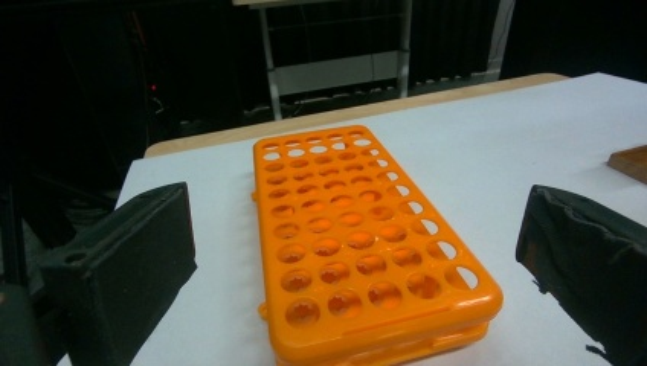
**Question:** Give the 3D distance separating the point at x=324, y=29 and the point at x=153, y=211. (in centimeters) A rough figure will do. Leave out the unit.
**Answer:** 206

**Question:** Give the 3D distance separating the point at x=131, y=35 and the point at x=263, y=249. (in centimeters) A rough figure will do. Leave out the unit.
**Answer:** 145

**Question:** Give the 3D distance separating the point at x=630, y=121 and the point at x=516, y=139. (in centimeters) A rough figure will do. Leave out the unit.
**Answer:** 17

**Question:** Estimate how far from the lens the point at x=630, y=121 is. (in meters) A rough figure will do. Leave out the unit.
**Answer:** 0.44

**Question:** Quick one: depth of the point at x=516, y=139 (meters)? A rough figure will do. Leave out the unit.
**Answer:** 0.42

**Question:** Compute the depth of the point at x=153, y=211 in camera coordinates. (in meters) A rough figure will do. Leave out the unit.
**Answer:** 0.07

